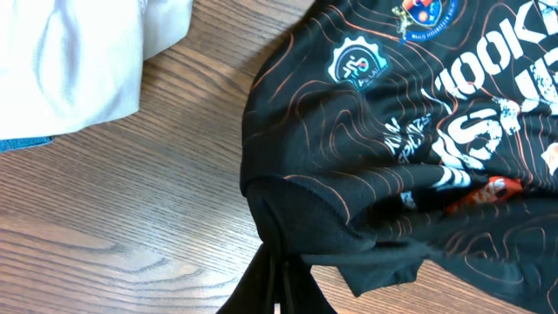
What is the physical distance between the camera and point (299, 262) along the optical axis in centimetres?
7.7

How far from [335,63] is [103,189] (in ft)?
0.64

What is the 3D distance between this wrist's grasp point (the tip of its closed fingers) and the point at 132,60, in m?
0.12

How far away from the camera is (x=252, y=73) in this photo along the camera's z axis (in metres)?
0.20

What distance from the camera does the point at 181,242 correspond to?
23.0 cm

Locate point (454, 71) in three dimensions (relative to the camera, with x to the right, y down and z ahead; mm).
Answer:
(131, -65, 211)

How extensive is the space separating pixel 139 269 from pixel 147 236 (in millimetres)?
31

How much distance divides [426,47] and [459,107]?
55 mm

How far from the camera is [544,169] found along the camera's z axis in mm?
243

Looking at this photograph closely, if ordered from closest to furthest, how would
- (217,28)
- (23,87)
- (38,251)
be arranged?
(23,87) < (217,28) < (38,251)

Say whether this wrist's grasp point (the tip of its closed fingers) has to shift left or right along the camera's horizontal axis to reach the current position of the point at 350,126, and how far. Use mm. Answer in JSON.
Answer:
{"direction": "right", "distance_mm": 53}

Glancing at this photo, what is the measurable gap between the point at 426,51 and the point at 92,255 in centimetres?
29.9

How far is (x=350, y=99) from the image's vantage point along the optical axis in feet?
0.67

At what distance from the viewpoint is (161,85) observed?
0.20 meters

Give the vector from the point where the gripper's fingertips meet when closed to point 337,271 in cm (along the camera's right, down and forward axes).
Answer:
(5.3, 6.9, 16.0)

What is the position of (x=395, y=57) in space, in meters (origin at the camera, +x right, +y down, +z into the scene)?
(0.082, -0.072, 0.202)

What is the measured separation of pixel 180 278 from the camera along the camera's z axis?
9.38 inches

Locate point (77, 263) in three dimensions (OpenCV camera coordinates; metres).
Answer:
(-0.162, 0.084, 0.223)

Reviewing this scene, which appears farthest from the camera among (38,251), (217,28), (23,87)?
(38,251)

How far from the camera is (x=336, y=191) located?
20.0 centimetres

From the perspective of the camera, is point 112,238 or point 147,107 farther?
point 112,238

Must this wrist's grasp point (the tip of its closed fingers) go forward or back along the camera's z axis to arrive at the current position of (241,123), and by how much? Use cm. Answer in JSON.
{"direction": "forward", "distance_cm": 10.7}

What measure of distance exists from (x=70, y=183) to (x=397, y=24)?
0.26m

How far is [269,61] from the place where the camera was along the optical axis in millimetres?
194

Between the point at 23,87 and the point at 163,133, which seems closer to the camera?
the point at 23,87

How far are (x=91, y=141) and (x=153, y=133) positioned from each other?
44mm

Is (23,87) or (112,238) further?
(112,238)
